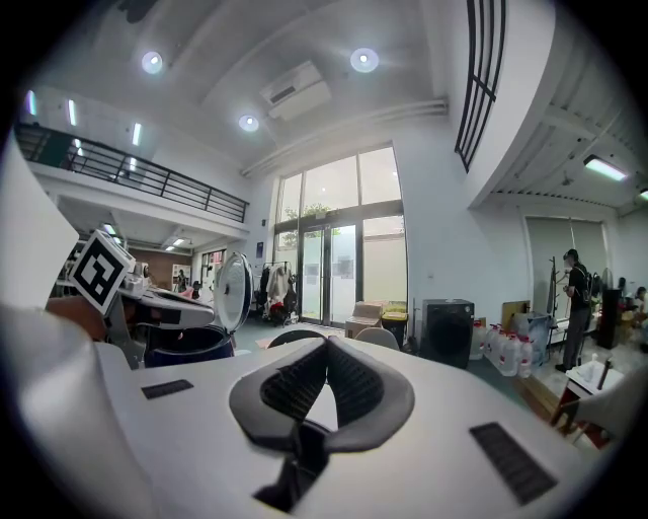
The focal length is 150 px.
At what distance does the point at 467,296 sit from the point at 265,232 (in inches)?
262.28

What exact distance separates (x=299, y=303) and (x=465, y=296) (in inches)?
180.88

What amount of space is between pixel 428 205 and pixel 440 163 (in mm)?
1336

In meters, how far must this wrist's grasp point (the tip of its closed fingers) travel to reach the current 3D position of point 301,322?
5.062

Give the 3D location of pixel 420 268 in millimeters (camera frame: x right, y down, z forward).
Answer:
(2138, 69, 3160)

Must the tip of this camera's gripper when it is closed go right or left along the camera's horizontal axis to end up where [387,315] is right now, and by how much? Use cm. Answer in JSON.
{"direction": "right", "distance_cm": 128.6}

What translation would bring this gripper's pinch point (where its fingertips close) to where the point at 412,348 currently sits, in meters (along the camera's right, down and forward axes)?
(1.674, 1.549, 2.423)

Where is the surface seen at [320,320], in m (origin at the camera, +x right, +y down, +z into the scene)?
(-0.171, 1.687, 4.496)

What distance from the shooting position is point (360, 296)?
12.992ft

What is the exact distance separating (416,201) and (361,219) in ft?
5.089

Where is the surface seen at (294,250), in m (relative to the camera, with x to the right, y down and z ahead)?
(-1.156, -0.511, 5.472)

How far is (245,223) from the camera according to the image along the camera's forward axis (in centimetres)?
664.4

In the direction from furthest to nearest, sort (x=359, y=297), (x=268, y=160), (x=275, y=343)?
(x=268, y=160) → (x=359, y=297) → (x=275, y=343)

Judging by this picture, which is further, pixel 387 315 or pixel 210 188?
pixel 210 188

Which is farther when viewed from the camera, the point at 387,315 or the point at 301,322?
the point at 301,322

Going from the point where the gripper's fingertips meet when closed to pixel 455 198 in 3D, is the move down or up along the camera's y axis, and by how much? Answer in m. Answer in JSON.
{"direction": "up", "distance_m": 1.656}

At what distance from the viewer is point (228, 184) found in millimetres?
5784

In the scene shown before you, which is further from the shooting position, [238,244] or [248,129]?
[238,244]

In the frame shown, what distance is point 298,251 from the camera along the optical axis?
5.206 meters

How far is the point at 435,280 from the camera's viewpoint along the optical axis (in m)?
2.962

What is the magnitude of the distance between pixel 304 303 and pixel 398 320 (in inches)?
120.30

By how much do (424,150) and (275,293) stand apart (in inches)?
243.02

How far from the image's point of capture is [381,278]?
380.9 cm

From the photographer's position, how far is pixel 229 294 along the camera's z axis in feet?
1.883

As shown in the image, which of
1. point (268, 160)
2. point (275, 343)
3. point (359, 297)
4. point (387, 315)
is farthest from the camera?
point (268, 160)

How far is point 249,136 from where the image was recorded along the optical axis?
4898mm

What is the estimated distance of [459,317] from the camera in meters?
1.742
